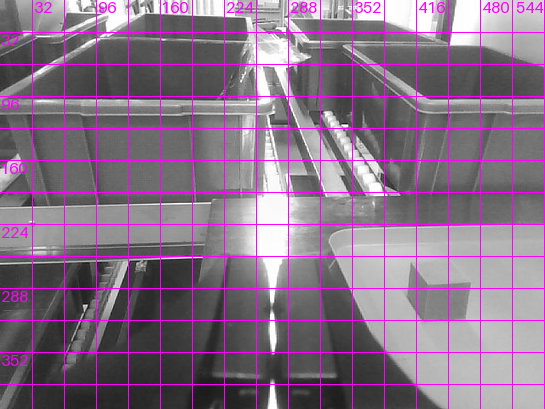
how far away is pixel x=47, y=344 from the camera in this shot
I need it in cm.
85.7 cm.
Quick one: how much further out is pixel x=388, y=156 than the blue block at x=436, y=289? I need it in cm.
36.0 cm.
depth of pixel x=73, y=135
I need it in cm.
53.2 cm.
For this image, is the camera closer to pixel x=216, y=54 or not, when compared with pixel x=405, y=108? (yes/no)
No.
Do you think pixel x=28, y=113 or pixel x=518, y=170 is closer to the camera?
Pixel x=28, y=113.
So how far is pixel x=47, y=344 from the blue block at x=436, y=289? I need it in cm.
81.6 cm.
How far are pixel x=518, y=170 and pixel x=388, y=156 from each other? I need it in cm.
18.1 cm.
